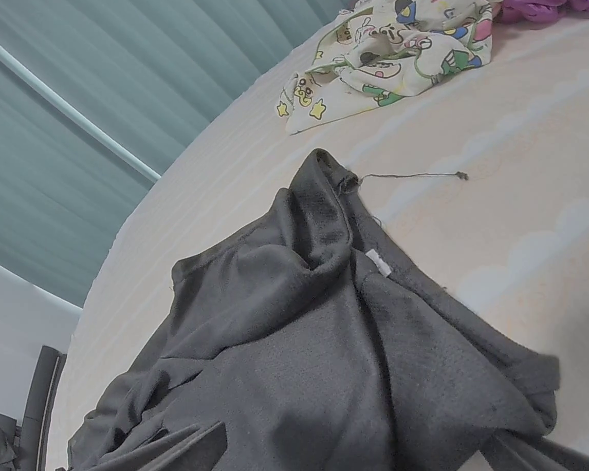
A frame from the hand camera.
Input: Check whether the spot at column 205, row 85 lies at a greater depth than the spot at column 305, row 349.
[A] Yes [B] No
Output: A
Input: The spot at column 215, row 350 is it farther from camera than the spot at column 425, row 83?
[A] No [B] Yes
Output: A
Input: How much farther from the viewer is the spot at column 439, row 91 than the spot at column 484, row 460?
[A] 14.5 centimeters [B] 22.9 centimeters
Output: A
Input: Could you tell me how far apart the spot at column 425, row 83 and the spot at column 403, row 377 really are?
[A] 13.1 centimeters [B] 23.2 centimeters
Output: B
